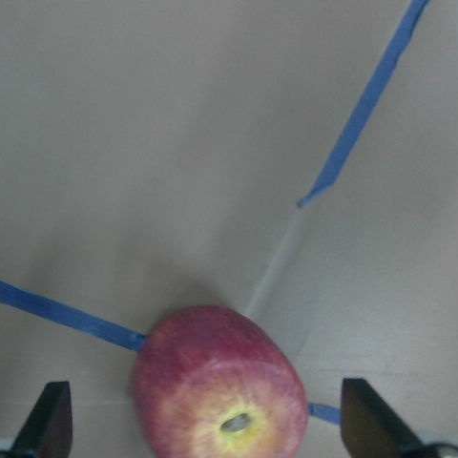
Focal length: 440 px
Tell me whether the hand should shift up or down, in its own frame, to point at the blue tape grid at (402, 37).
up
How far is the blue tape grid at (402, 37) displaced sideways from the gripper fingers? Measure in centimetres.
right 10.3 centimetres
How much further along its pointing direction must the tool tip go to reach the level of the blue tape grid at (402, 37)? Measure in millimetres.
roughly 78 millimetres
